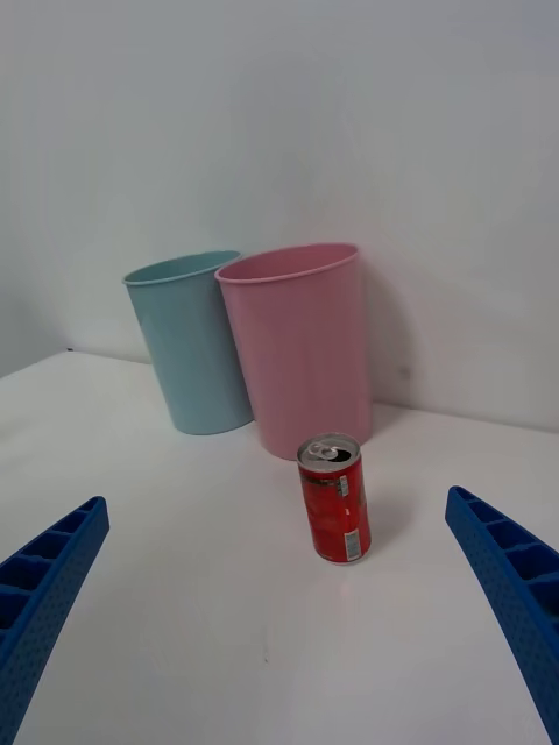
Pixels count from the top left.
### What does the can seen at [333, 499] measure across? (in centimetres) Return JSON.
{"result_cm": 5.0}

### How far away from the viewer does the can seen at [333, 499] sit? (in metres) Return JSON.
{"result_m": 0.361}

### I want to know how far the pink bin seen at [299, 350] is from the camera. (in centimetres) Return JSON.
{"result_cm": 48.3}

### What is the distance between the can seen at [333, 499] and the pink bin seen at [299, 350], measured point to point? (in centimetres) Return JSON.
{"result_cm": 17.5}

